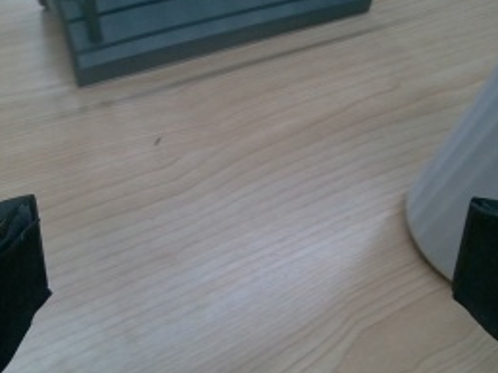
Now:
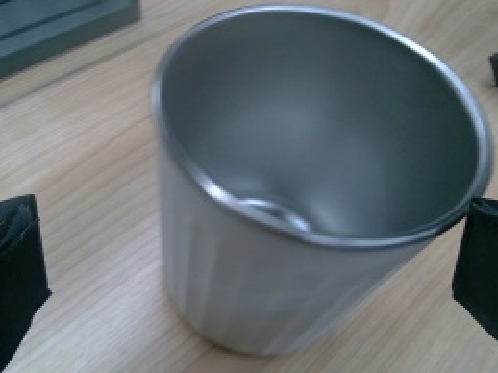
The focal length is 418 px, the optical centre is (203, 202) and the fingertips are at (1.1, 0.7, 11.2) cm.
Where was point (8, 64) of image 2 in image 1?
[260, 30]
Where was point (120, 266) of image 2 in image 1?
[362, 205]
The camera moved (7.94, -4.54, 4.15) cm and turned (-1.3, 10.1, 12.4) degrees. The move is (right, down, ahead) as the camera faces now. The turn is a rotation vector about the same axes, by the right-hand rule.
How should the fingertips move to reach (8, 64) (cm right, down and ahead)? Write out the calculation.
Same point in image 1: (260, 30)
Lens distortion: small
Without the rotation = (260, 30) rotated by (1.3, -10.1, -12.4) degrees = (147, 19)
Shift in x = 147 − 8 = 139 px
Pixels from centre = 147 − 203 = -56 px
Depth = (focal length × move right − pixels from centre × move ahead) / shift = (418 × 7.94 − (-56) × 4.15) / 139 = (3318.92 − (-232.4)) / 139 = 3551.32 / 139 = 25.5 cm
Right of the camera = (x − centre x) × depth / focal length = (8 − 203) × 25.5 / 418 = -11.9 cm
Down from the camera = (y − centre y) × depth / focal length = (64 − 202) × 25.5 / 418 = -8.4 cm
From the fingertips = (right, down, depth) − fingertips = (-11.9, -8.4, 25.5) − (1.1, 0.7, 11.2) = (-13.0, -9.1, 14.3) cm
Is that point where the fingertips would close? no
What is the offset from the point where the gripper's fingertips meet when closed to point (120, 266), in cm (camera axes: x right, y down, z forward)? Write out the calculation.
Same point in image 1: (362, 205)
Lens distortion: small
Without the rotation = (362, 205) rotated by (1.3, -10.1, -12.4) degrees = (279, 171)
Shift in x = 279 − 120 = 159 px
Pixels from centre = 279 − 203 = 76 px
Depth = (focal length × move right − pixels from centre × move ahead) / shift = (418 × 7.94 − 76 × 4.15) / 159 = (3318.92 − 315.4) / 159 = 3003.52 / 159 = 18.9 cm
Right of the camera = (x − centre x) × depth / focal length = (120 − 203) × 18.9 / 418 = -3.8 cm
Down from the camera = (y − centre y) × depth / focal length = (266 − 202) × 18.9 / 418 = 2.9 cm
From the fingertips = (right, down, depth) − fingertips = (-3.8, 2.9, 18.9) − (1.1, 0.7, 11.2) = (-4.9, 2.2, 7.7) cm
Is that point where the fingertips would close? no
